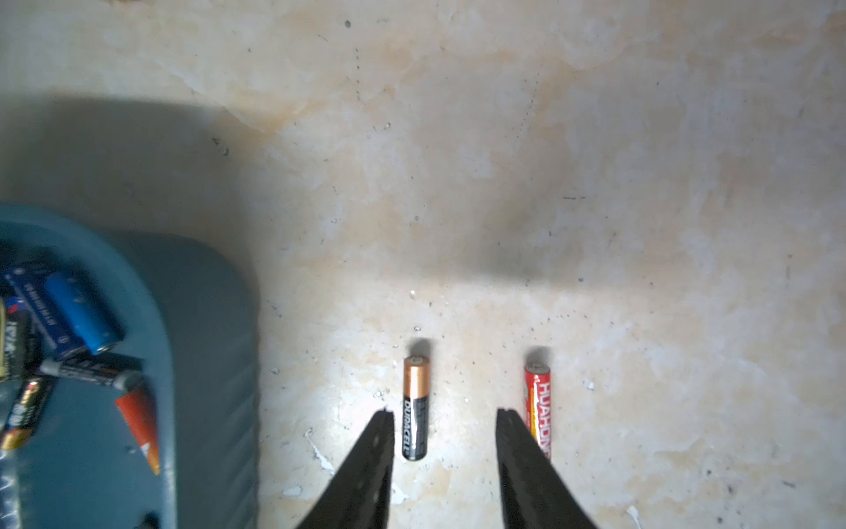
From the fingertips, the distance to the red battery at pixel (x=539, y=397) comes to 7.7 centimeters.
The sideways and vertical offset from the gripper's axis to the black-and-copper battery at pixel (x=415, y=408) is 1.3 centimeters to the left and 4.3 centimeters down.
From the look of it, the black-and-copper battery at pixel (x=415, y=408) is 15.1 centimeters from the camera.
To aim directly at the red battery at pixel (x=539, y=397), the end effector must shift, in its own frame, down.
